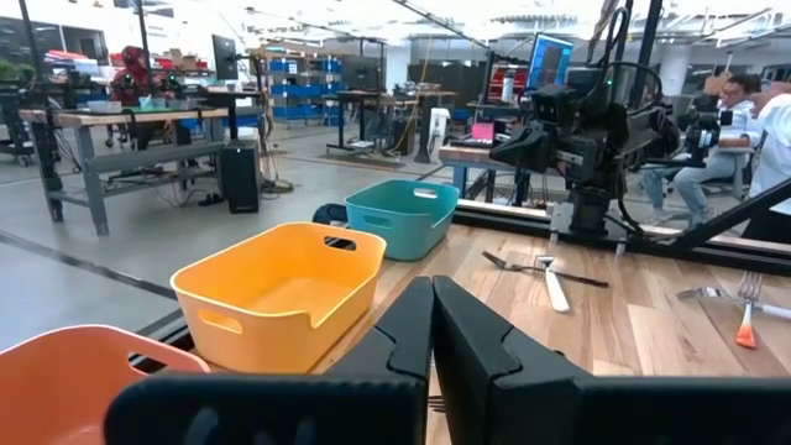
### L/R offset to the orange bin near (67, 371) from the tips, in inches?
Just about 9.6in left.

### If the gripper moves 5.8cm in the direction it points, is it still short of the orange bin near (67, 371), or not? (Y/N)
Y.

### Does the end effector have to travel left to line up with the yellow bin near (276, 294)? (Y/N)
Y.

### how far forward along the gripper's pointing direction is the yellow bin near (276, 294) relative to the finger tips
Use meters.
0.328m.

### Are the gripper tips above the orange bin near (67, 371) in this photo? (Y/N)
Y.

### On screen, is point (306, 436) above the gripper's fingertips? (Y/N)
N.

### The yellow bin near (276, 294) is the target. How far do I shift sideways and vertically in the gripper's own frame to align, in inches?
Move the gripper 6.2in left and 7.4in down.

